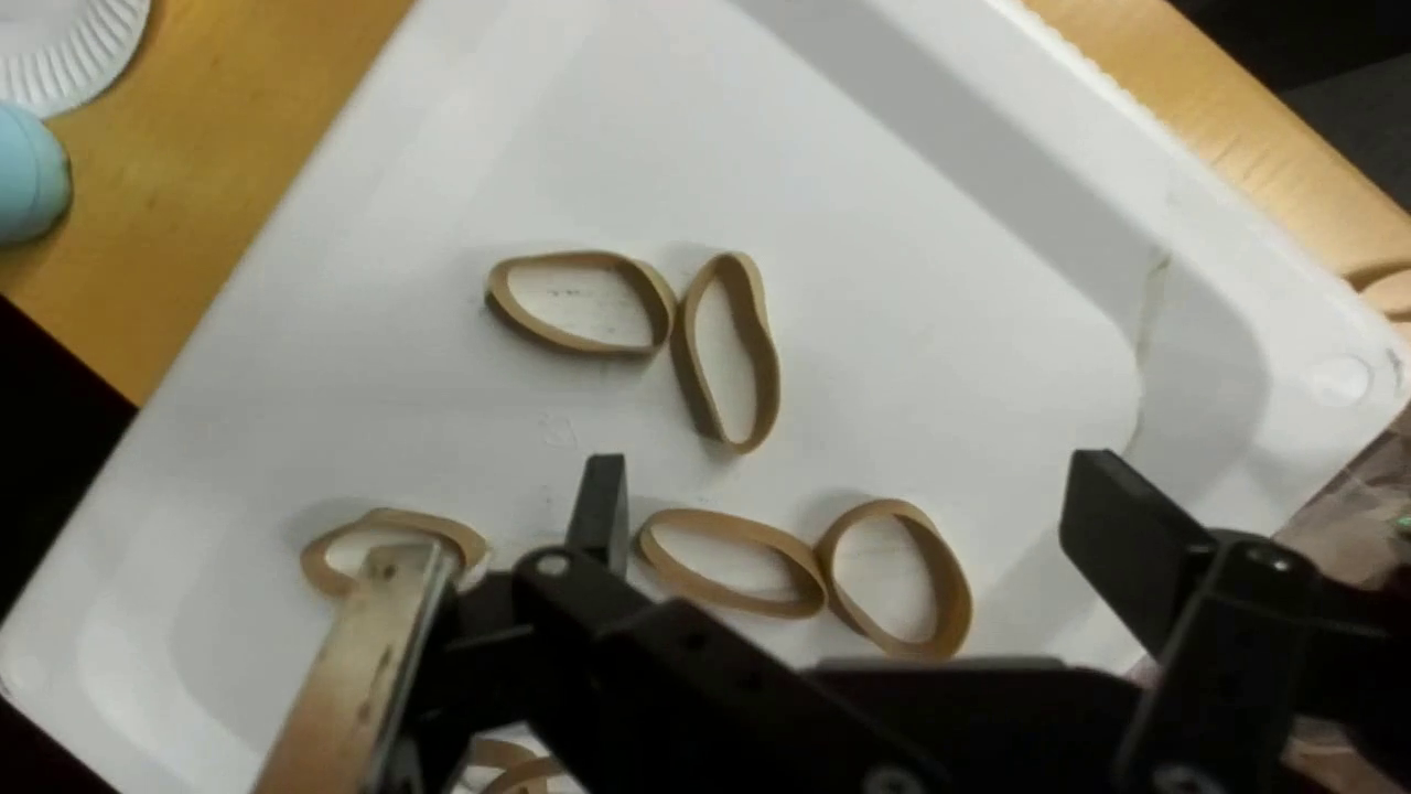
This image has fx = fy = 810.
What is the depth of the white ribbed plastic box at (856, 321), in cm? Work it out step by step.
True size ≈ 32.7 cm
Edges: (136, 422), (1309, 259)
Size in the image = √((1309 − 136)² + (422 − 259)²) = 1184 px
Distance = focal length × true size / size in the image = 810 × 32.7 / 1184 = 22.4 cm
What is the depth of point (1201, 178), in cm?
20.3
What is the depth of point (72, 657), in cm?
25.9
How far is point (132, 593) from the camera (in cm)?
25.4
